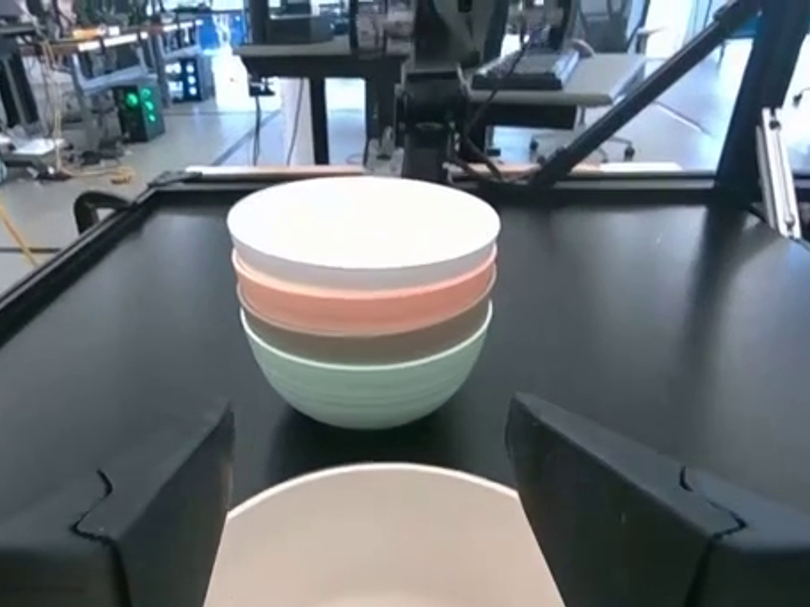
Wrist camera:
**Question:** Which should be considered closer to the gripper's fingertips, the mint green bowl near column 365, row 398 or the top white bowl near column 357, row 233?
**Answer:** mint green bowl

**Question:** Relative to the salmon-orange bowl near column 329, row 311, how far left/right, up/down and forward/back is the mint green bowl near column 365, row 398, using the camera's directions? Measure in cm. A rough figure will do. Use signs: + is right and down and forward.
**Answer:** +2, +5, +2

